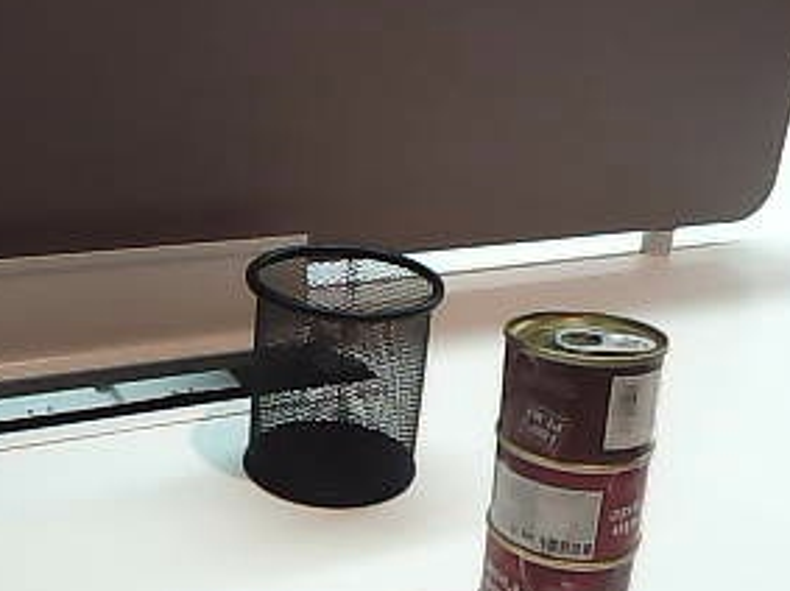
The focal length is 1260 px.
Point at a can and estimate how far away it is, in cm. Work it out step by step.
Location: (584, 372)
Opposite edges: (504, 385), (658, 391)
Size in pixels = √((658 − 504)² + (391 − 385)²) = 154 px
Real size ≈ 4.9 cm
Distance = focal length × real size / size in pixels = 1260 × 4.9 / 154 = 40.1 cm
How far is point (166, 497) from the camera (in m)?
0.577
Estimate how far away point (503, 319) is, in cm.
82.2
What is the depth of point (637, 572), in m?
0.555
